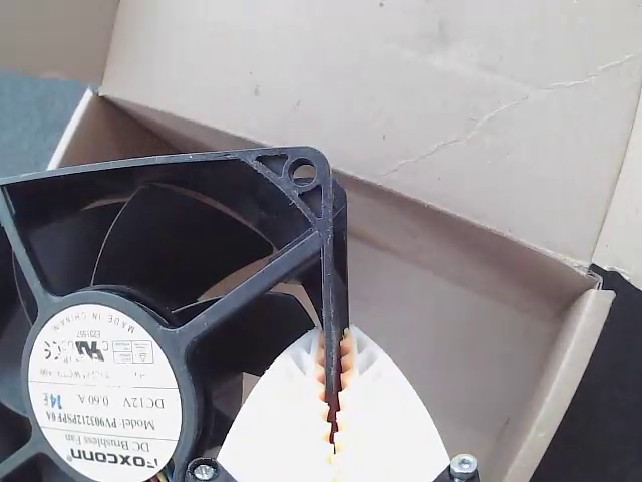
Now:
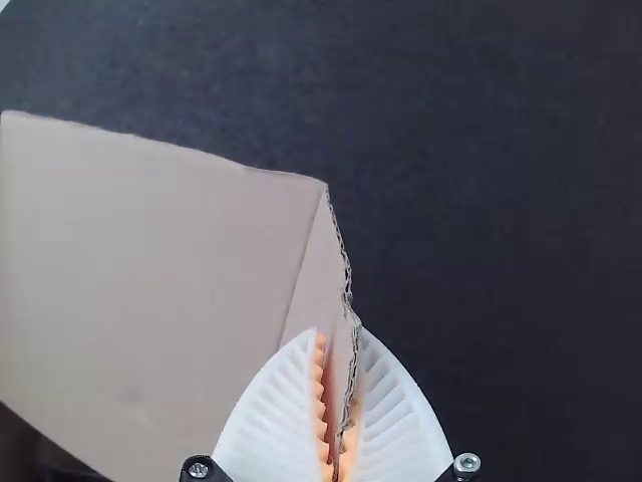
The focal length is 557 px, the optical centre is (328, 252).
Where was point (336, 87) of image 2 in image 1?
out of view
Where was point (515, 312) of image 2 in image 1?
out of view
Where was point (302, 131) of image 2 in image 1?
out of view
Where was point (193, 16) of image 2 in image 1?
out of view
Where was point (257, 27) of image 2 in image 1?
out of view
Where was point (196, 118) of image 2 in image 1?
out of view
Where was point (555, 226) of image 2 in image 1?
out of view
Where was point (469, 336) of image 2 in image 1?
out of view
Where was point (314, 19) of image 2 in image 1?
out of view
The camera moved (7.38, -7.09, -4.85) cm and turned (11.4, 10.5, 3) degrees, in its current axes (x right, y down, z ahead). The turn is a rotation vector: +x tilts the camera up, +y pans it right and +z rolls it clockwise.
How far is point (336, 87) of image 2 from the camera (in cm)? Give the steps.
Same point in image 1: out of view, so can't triangulate
Depth ≈ 36.0 cm
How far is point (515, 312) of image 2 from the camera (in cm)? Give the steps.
Same point in image 1: out of view, so can't triangulate
Depth ≈ 27.8 cm
